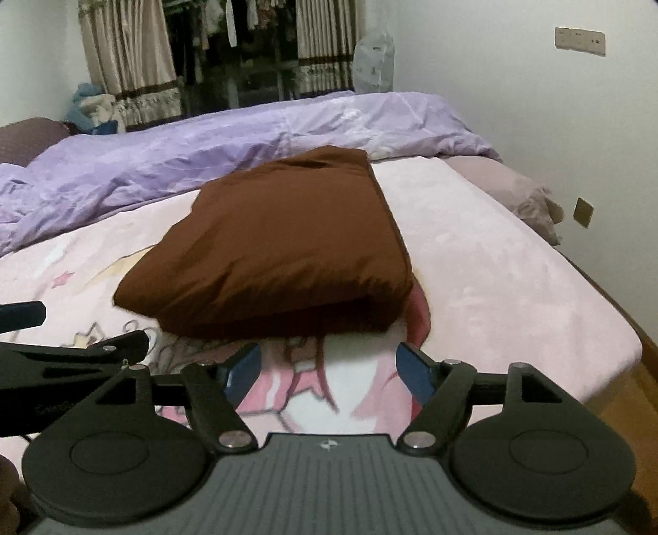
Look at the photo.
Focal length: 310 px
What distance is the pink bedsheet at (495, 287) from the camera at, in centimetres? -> Estimated at 32.3 cm.
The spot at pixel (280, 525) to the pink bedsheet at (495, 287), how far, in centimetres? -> Looks like 35.0 cm.
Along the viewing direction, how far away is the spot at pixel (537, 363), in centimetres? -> About 23.4 cm from the camera.
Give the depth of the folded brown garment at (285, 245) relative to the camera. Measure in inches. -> I'd say 10.1 in.
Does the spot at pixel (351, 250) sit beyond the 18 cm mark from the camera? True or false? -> True.
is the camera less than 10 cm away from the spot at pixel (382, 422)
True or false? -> False.
